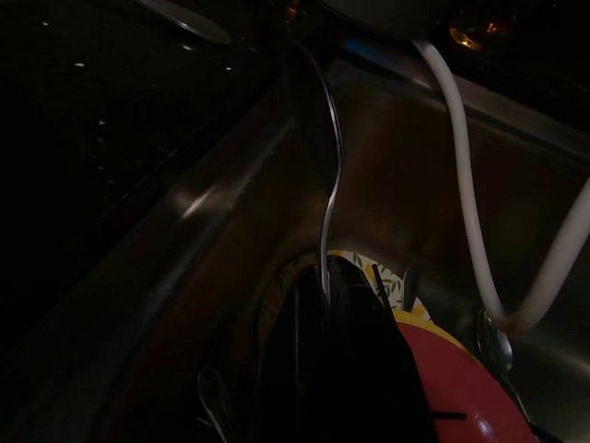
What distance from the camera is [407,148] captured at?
0.903ft

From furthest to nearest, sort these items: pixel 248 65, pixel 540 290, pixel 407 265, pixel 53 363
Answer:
pixel 407 265, pixel 248 65, pixel 540 290, pixel 53 363

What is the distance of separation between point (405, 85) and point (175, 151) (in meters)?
0.177

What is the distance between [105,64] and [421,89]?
0.633 ft

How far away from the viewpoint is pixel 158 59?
0.184m

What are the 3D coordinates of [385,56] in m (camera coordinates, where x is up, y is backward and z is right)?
(0.107, -0.251, 0.062)

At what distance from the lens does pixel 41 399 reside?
0.097 metres

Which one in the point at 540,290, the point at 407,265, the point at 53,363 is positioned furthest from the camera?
the point at 407,265

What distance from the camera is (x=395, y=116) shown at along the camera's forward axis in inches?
10.54

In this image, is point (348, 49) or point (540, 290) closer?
point (540, 290)

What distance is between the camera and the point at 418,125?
265mm

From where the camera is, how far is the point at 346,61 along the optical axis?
0.254 metres

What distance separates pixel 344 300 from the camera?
0.084m

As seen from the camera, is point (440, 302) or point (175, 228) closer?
point (175, 228)

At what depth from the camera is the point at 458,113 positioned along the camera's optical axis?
0.229m

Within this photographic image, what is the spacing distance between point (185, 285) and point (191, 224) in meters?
0.025

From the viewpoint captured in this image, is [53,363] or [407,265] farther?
[407,265]

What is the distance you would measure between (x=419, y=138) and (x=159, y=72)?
18.1 cm

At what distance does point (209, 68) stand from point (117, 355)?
0.143 meters

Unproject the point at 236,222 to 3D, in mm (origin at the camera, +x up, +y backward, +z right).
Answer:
(-3, -173, -27)

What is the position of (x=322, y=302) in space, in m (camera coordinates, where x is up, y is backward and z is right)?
(-0.020, -0.084, 0.006)

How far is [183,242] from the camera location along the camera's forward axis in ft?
0.480

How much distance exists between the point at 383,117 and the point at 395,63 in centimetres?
3.7
